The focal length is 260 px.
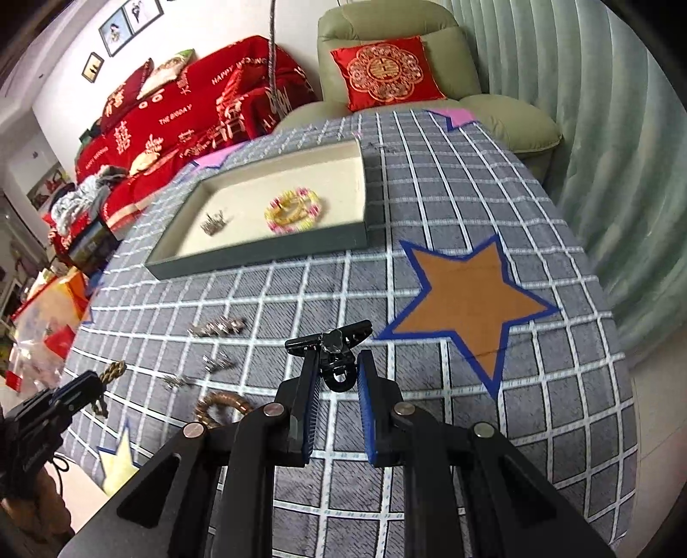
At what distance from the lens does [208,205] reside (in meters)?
0.39

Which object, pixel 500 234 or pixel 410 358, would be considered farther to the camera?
pixel 500 234

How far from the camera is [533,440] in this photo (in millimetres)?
123

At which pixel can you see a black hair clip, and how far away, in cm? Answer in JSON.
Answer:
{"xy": [333, 343], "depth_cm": 12.4}

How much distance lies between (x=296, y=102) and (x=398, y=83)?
1.933 feet

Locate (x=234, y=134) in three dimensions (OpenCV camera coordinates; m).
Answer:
(-0.415, -0.649, 0.876)

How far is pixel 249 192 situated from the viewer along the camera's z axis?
38.0 cm

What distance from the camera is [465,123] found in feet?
1.31

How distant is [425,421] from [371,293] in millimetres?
161

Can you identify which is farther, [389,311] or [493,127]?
[493,127]

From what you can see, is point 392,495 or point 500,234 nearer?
point 392,495

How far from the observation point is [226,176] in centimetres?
40.1

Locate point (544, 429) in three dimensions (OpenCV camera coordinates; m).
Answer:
(0.146, 0.096, 0.124)

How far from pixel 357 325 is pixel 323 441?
0.300 feet

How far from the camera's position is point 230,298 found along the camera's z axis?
0.844 feet

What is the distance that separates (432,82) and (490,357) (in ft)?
3.78

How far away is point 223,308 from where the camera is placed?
0.25 metres

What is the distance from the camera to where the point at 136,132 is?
1309 mm
